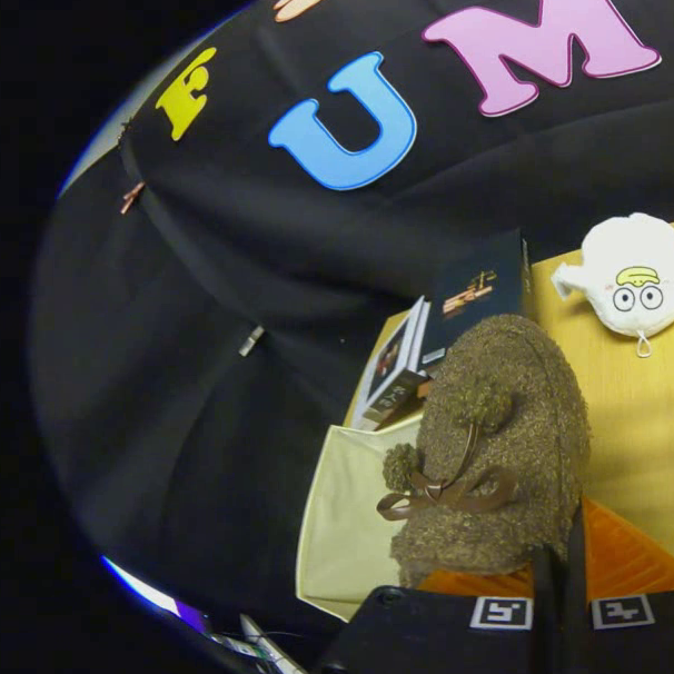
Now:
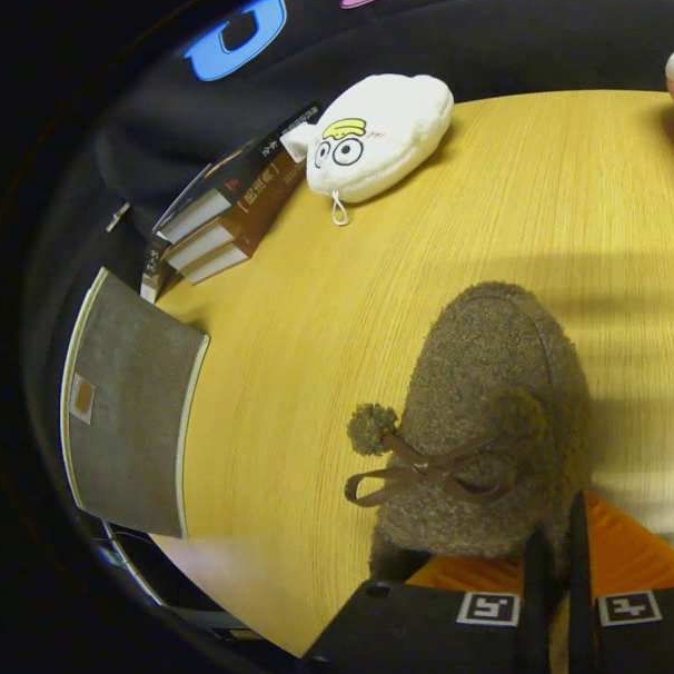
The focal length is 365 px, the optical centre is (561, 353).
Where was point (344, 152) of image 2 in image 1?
[648, 298]
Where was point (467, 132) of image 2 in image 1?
out of view
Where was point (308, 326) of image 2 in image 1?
out of view
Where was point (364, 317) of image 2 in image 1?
out of view
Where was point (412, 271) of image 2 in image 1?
out of view
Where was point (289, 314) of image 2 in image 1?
[652, 423]
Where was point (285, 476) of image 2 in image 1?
out of view
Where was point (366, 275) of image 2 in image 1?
out of view
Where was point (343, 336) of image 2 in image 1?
out of view
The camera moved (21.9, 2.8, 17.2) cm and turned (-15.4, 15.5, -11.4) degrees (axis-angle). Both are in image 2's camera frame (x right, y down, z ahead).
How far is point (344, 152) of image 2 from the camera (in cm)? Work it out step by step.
Match in image 1: (648, 298)
Lens distortion: too large to triangulate
Estimated depth ≈ 23.6 cm
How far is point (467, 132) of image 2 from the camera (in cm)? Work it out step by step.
Match in image 1: out of view, so can't triangulate
Estimated depth ≈ 33.5 cm
